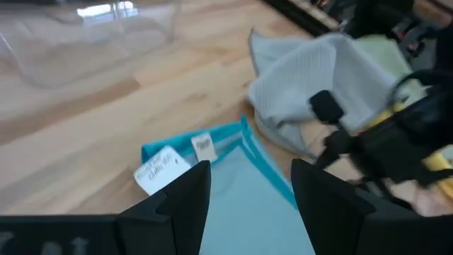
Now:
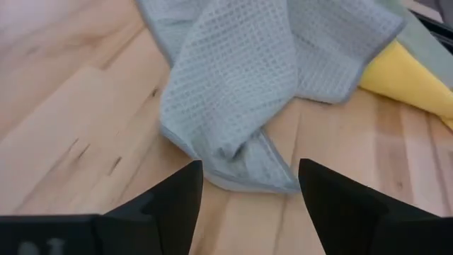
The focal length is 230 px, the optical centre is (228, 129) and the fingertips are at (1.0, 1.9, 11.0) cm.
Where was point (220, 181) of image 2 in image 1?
[268, 132]
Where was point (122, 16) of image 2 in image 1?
[239, 45]
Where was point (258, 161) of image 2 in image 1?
[289, 133]
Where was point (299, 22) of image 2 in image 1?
[339, 73]
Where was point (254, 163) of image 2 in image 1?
[286, 133]
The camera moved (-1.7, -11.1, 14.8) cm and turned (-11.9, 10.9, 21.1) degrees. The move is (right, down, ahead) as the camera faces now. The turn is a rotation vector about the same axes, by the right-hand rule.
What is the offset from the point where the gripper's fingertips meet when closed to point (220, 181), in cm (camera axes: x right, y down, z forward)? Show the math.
In image 1: (268, 132)
Lens distortion: small
Without the rotation = (268, 132) rotated by (11.9, -10.9, -21.1) degrees = (215, 78)
Shift in y = 78 − 181 = -103 px
Pixels from centre = 78 − 129 = -51 px
Depth = (focal length × move down − pixels from centre × move ahead) ÷ shift = (230 × (-11.1) − (-51) × 14.8) ÷ (-103) = (-2553 − (-754.8)) ÷ (-103) = -1798.2 ÷ (-103) = 17.5 cm
Right of the camera = (x − centre x) × depth ÷ focal length = (220 − 228) × 17.5 ÷ 230 = -0.6 cm
Down from the camera = (y − centre y) × depth ÷ focal length = (181 − 129) × 17.5 ÷ 230 = 4.0 cm
From the fingertips = (right, down, depth) − fingertips = (-0.6, 4.0, 17.5) − (1.0, 1.9, 11.0) = (-1.6, 2.1, 6.5) cm
Between the fingers? no
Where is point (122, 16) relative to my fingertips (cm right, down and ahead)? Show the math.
In image 1: (239, 45)
Lens distortion: small
Without the rotation = (239, 45) rotated by (11.9, -10.9, -21.1) degrees = (150, -6)
Shift in x = 150 − 122 = 28 px
Pixels from centre = 150 − 228 = -78 px
Depth = (focal length × move right − pixels from centre × move ahead) ÷ shift = (230 × (-1.7) − (-78) × 14.8) ÷ 28 = (-391 − (-1154.4)) ÷ 28 = 763.4 ÷ 28 = 27.3 cm
Right of the camera ≈ -12.8 cm
Down from the camera ≈ -13.6 cm
From the fingertips = (right, down, depth) − fingertips = (-12.8, -13.6, 27.3) − (1.0, 1.9, 11.0) = (-13.8, -15.5, 16.3) cm
Between the fingers? no
